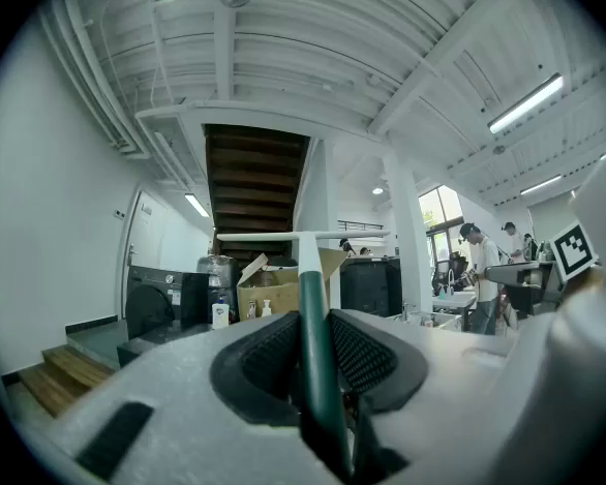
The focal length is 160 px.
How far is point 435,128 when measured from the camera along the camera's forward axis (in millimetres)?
1342

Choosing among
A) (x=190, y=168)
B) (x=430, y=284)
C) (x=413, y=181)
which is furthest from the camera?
(x=190, y=168)

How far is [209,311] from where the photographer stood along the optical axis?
1.431 metres

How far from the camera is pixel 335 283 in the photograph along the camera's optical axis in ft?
4.184

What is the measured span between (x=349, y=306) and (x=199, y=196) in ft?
11.105

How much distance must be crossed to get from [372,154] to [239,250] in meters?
2.670

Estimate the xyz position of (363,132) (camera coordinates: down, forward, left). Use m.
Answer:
(-1.215, 1.437, -0.663)

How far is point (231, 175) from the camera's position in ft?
6.151

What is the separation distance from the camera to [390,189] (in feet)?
5.498

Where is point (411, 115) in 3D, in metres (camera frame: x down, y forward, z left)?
(-1.490, 1.272, -1.258)

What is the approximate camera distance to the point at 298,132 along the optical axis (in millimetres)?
1463

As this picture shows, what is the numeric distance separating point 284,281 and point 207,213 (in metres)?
2.915

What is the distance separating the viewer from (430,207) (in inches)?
213.36

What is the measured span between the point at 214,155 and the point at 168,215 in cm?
197.9

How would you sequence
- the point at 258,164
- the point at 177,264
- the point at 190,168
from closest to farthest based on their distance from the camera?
1. the point at 258,164
2. the point at 190,168
3. the point at 177,264

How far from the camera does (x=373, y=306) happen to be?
55.05 inches

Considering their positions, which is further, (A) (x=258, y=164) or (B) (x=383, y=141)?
(A) (x=258, y=164)

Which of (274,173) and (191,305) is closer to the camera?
(191,305)

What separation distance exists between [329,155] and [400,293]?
173.5cm

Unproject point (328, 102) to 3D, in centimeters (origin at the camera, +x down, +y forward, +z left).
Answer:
(-148.0, 129.8, -25.7)

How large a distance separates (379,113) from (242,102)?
1.449 metres

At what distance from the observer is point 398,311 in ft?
4.870

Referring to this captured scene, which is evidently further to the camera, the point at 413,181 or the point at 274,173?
the point at 274,173
